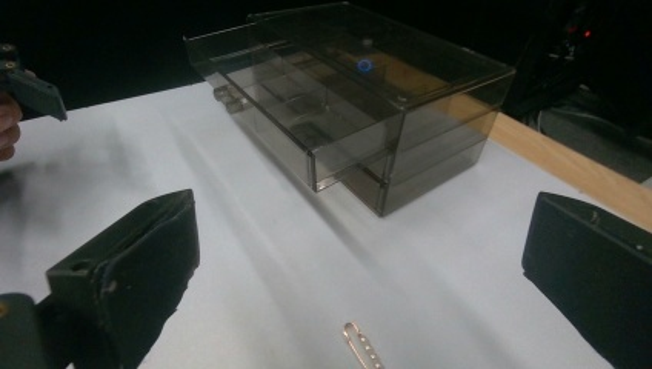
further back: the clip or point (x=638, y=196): point (x=638, y=196)
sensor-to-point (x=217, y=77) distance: 11.1 inches
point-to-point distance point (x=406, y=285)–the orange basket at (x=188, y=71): not in frame
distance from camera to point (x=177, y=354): 7.9 inches
